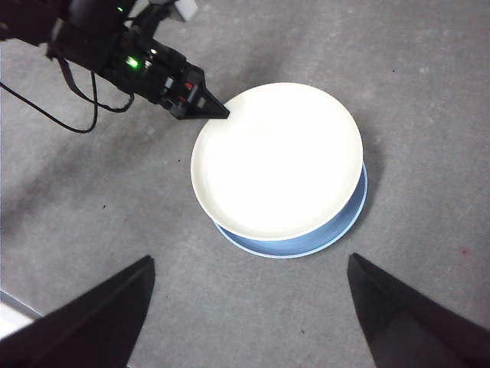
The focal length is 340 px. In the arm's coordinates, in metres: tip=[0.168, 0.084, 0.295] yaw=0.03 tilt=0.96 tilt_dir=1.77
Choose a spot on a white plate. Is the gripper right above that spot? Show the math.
White plate: at (277, 158)
Spot straight below the gripper: (315, 357)
Gap right in the image ≈ -0.021 m
Gap up in the image ≈ 0.213 m
Image right, in the arm's axes = (cos(yaw), sin(yaw)) = (cos(0.03), sin(0.03)) = (1.000, 0.030)
Image up, in the arm's axes = (-sin(yaw), cos(yaw)) = (-0.030, 1.000)
Move = gap right * image right + gap up * image up = -0.021 * (1.000, 0.030) + 0.213 * (-0.030, 1.000) = (-0.027, 0.212) m
Target = tip + move = (0.168, 0.084) + (-0.027, 0.212) = (0.141, 0.296) m
Distance to move = sqrt((-0.027)^2 + 0.212^2) = 0.214 m
Lined up (within 0.02 m)? 0.214 >= 0.02, so no
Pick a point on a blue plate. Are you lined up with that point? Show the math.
Blue plate: at (337, 222)
Spot straight below the gripper: (315, 357)
Gap right in the image ≈ 0.040 m
Gap up in the image ≈ 0.135 m
Image right, in the arm's axes = (cos(yaw), sin(yaw)) = (cos(0.03), sin(0.03)) = (1.000, 0.030)
Image up, in the arm's axes = (-sin(yaw), cos(yaw)) = (-0.030, 1.000)
Move = gap right * image right + gap up * image up = 0.040 * (1.000, 0.030) + 0.135 * (-0.030, 1.000) = (0.036, 0.136) m
Target = tip + move = (0.168, 0.084) + (0.036, 0.136) = (0.204, 0.220) m
Distance to move = sqrt(0.036^2 + 0.136^2) = 0.141 m
Lined up (within 0.02 m)? 0.141 >= 0.02, so no
